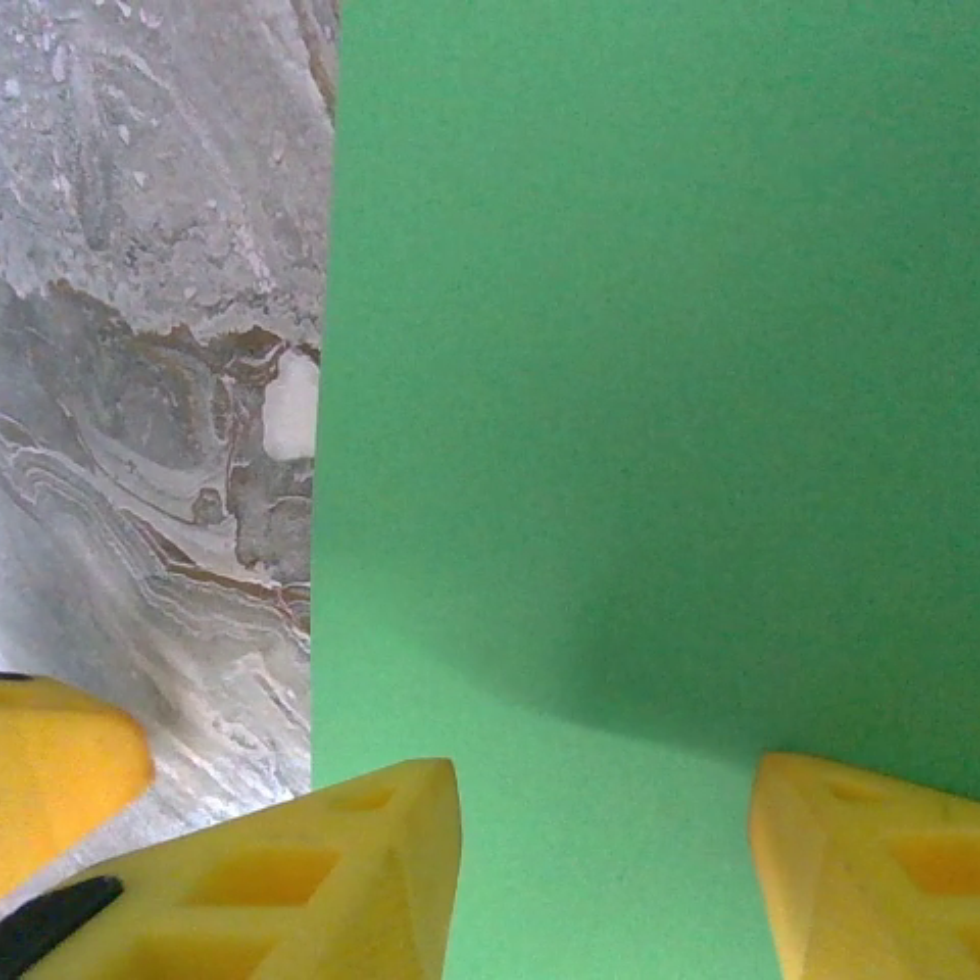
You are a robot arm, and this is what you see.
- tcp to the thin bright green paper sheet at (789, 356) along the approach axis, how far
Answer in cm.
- approx. 0.7 cm
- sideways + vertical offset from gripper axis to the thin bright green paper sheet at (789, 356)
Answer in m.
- 0.017 m to the right and 0.051 m up
